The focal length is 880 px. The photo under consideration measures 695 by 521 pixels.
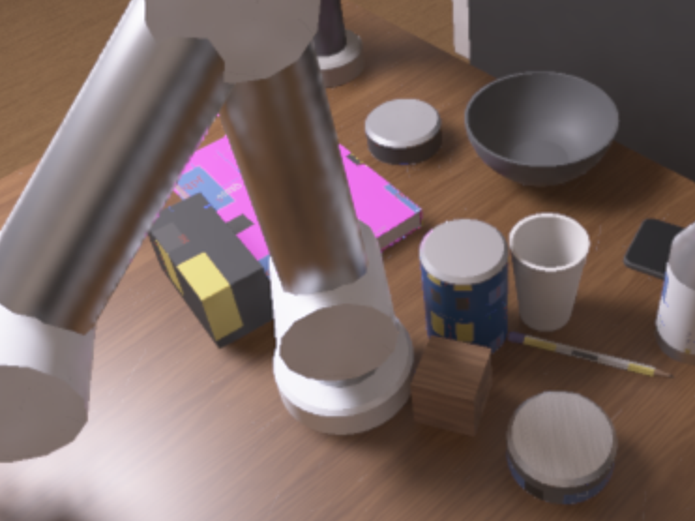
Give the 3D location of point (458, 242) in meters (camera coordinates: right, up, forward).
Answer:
(0.092, 0.015, 0.728)

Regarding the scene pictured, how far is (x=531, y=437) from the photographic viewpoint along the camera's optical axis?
2.231 feet

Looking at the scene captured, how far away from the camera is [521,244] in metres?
0.771

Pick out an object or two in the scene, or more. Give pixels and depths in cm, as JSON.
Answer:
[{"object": "box", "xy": [212, 270], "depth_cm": 79.7}, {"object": "can", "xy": [561, 446], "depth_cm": 67.1}, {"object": "pencil", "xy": [587, 355], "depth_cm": 75.8}]

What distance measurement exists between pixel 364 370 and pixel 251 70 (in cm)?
29.1

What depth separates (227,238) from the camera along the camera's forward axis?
0.822 metres

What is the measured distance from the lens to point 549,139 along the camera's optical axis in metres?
0.965

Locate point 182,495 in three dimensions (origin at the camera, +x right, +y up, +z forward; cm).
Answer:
(-13.1, -18.7, 72.7)

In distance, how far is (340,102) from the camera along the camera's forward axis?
3.492 ft

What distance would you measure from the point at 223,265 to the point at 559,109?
0.421 metres

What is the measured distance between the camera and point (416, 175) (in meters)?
0.957

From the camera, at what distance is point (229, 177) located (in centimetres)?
95.6

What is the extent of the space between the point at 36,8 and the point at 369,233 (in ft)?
7.082

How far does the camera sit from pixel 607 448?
0.664m

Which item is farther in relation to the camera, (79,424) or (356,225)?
(356,225)

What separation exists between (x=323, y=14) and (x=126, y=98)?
597 millimetres
